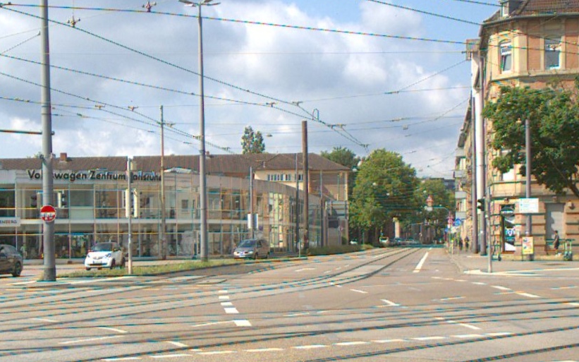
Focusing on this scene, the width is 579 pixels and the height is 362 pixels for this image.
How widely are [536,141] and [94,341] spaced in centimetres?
5648

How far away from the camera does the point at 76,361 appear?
45.3 ft

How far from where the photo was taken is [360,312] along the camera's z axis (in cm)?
2239

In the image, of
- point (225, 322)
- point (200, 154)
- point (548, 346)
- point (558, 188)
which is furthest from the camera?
point (558, 188)

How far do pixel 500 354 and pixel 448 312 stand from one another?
774 cm

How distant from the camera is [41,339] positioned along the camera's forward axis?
17.1 meters

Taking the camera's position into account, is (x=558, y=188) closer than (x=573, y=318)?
No

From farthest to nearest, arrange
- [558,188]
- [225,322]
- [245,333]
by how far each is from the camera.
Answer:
[558,188] → [225,322] → [245,333]

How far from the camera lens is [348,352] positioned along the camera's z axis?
568 inches

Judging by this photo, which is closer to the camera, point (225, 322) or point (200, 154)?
point (225, 322)

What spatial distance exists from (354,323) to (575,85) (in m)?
56.0

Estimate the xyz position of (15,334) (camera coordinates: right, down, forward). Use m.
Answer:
(-4.32, 2.30, 17.59)

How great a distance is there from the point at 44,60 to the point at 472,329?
27.6 metres

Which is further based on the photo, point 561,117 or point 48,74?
point 561,117

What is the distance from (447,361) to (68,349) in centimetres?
512

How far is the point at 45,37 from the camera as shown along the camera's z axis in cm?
4198

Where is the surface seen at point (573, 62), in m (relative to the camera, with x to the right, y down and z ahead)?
(18.89, -7.49, 79.21)

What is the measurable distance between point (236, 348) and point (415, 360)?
2.77 meters

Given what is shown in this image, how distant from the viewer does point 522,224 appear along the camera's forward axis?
79.2 m

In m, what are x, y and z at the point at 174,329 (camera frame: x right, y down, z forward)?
(-1.87, 2.30, 18.40)

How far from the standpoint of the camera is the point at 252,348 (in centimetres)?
1511

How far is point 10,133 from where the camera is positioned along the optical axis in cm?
4202

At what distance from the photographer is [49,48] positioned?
138 ft
